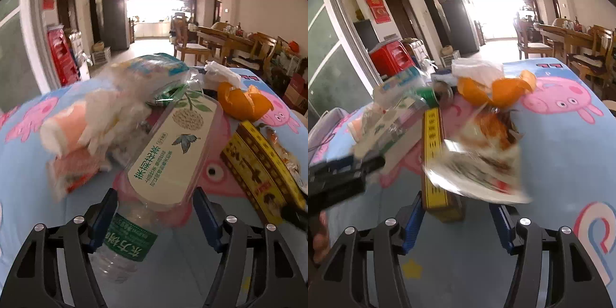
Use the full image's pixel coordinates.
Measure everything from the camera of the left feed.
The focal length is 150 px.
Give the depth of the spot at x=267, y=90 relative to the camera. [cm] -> Estimated at 29.8 cm.
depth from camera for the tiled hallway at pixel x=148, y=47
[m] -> Looks like 3.073 m.
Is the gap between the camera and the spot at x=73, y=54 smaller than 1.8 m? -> Yes.
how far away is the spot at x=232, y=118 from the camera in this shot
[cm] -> Looks like 21.5 cm.
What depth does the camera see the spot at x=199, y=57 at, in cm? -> Maybe 225.1 cm.
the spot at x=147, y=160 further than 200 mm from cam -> No.
